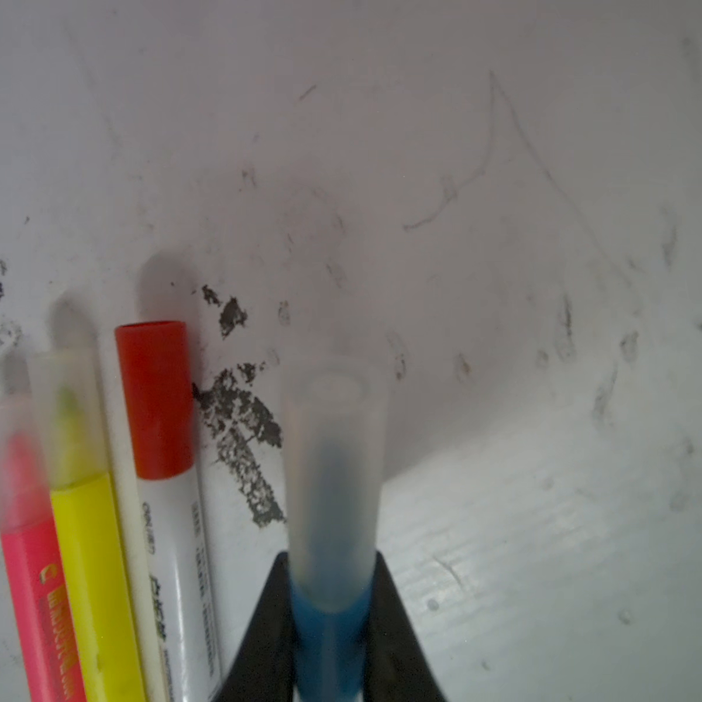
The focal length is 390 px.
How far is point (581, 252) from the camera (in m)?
0.095
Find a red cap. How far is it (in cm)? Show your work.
Pixel: (152, 342)
Edge pixels: (149, 322), (168, 477)
Size in the image = sqrt((168 - 149)**2 + (477 - 322)**2) = 156 px
Actual size ~ 3.9 cm
Depth = focal length * actual size / size in the image = 390 * 3.9 / 156 = 9.8 cm
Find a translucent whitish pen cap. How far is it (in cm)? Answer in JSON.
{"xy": [63, 378], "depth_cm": 11.0}
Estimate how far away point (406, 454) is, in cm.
10.9
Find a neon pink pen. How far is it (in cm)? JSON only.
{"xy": [20, 491], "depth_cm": 11.3}
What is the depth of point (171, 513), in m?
0.108
